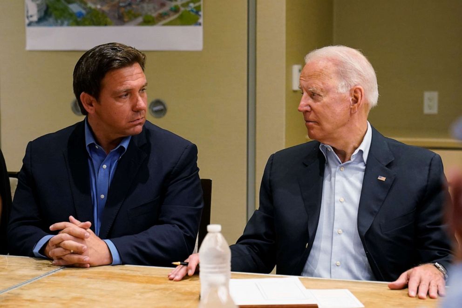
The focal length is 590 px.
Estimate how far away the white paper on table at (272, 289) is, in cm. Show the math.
Edge pixels: (230, 294), (310, 292)
Physical span ≈ 18.9 cm
Span in the image = √((310 − 230)² + (294 − 292)²) = 80 px
Depth = focal length × physical span ÷ span in the image = 590 × 18.9 ÷ 80 = 139.4 cm
